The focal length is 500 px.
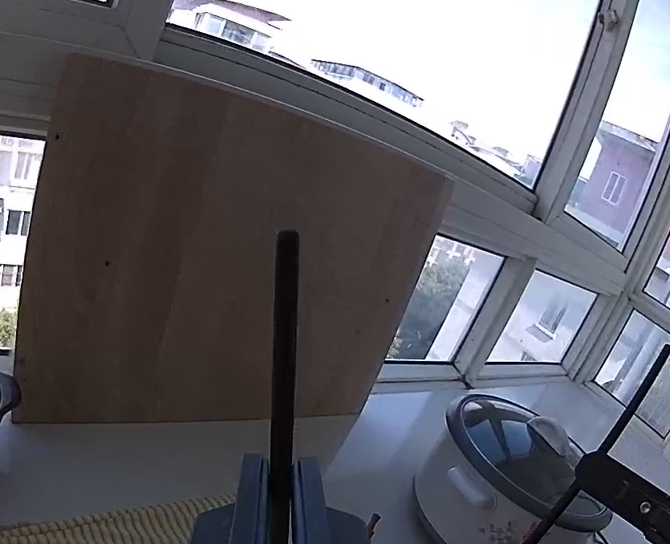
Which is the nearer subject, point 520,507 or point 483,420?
point 520,507

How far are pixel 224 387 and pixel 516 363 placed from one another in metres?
1.059

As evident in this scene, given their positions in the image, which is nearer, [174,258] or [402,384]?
[174,258]

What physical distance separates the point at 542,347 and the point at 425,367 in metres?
0.624

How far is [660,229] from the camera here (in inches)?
57.52

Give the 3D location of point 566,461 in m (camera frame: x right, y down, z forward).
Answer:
(0.314, 0.236, 0.570)

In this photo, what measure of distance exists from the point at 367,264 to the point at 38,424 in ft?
1.575

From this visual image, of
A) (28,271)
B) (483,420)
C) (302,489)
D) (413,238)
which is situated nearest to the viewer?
(302,489)

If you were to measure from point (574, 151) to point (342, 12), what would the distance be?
0.638m

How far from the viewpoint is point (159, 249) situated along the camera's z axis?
0.507 m

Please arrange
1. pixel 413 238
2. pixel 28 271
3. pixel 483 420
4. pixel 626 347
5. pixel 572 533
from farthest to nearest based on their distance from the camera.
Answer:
pixel 626 347, pixel 413 238, pixel 483 420, pixel 572 533, pixel 28 271

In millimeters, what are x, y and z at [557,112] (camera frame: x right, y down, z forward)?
(510, -375, 1014)

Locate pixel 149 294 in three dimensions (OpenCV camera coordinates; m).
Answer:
(-0.203, 0.022, 0.519)

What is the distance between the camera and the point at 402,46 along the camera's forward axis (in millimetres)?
710

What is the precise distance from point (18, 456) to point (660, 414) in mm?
1831

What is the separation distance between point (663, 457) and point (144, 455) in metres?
1.603

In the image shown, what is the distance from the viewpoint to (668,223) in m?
1.451

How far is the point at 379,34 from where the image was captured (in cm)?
68.0

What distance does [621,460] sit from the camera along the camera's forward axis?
1130 mm

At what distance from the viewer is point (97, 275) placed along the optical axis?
47.4 centimetres

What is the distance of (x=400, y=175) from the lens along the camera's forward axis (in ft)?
2.193

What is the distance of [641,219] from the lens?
1.466 m
